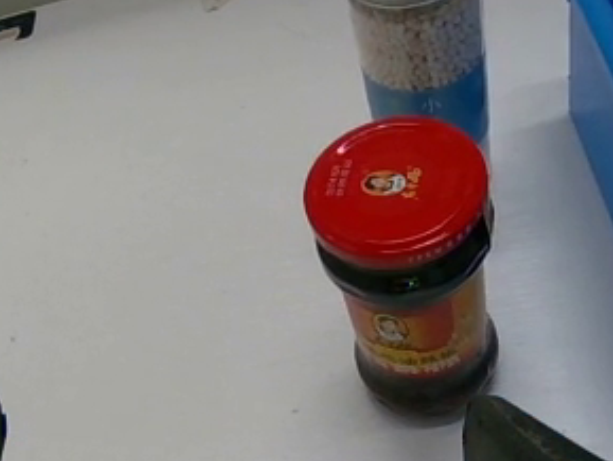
**What distance separates the point at x=170, y=154 from the camera?
a: 541 mm
b: 912 mm**
a

**How far apart are the point at x=508, y=289 and the point at x=467, y=56 in real space, point to point?
a: 62 mm
b: 117 mm
c: 33 mm
d: 220 mm**
b

**Along the viewing direction, how far away is the point at x=508, y=289?
a: 262 mm
b: 423 mm
c: 162 mm**
b

**what depth is the point at x=39, y=241 at
a: 2016 mm
b: 263 mm
c: 519 mm
d: 1023 mm**
c

